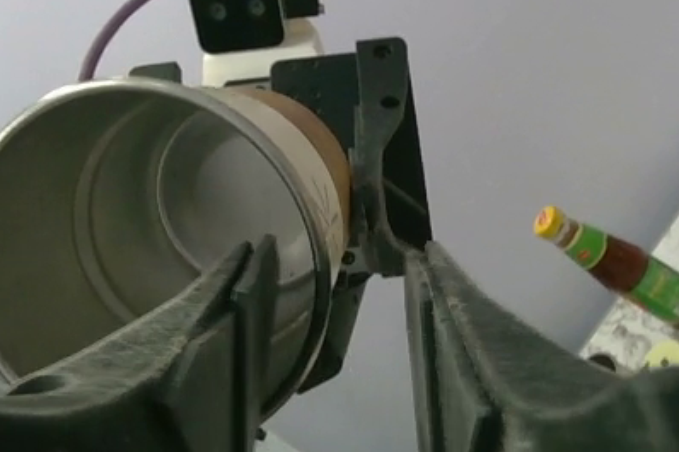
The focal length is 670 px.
Along the gripper's pointing direction, how far is the fingertip plane from the metal cup at <120, 186>?
A) 30 mm
B) 14 mm
Answer:
A)
Where is the metal cup at <120, 186> left-right relative to the gripper fingers, and how far?
A) 61 mm to the left
B) 61 mm to the right
Answer:
A)
